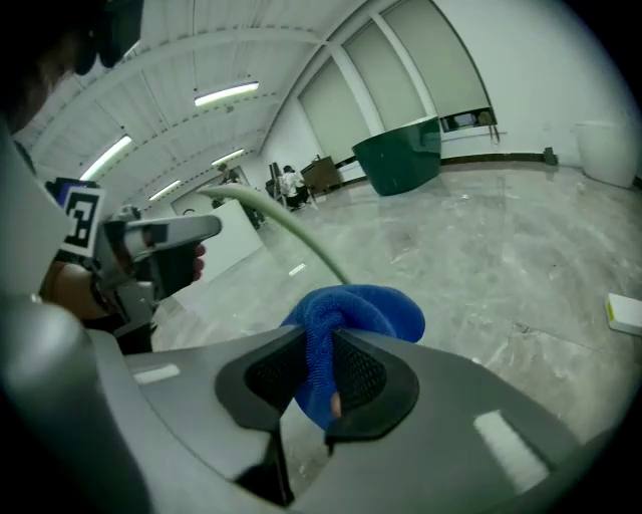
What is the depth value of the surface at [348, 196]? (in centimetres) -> 196.2 cm
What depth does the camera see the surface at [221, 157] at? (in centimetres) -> 389.8 cm
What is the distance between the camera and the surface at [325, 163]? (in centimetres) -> 302.2 cm
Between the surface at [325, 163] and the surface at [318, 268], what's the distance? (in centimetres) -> 306.0 cm
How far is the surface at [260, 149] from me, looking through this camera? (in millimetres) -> 5282 mm
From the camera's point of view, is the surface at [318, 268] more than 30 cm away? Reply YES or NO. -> YES
